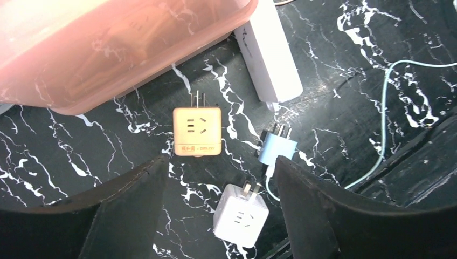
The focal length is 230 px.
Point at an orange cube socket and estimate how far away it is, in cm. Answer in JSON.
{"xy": [197, 131], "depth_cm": 27.5}
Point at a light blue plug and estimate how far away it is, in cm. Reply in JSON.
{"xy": [277, 148], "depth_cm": 31.5}
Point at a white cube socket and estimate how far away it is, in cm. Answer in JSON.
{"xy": [240, 216], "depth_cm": 29.3}
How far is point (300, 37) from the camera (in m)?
0.322
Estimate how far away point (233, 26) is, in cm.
20.9
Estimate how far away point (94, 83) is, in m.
0.191
